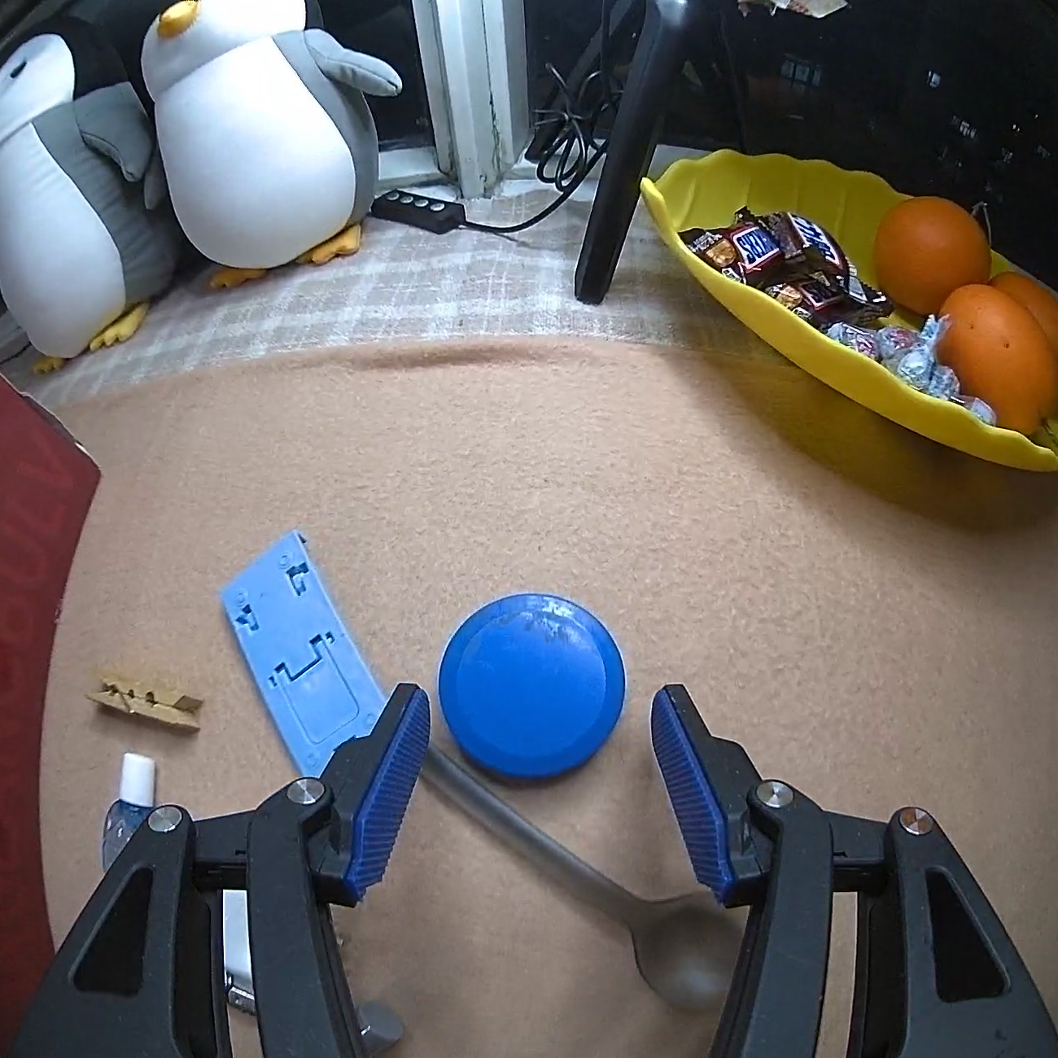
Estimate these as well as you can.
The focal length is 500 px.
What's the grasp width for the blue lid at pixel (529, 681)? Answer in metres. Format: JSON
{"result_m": 0.049}

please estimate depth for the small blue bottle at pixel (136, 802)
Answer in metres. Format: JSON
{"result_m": 0.115}

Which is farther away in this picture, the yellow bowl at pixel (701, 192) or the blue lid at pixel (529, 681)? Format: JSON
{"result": "yellow bowl"}

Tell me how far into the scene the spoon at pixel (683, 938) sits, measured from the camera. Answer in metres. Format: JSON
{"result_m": 0.108}

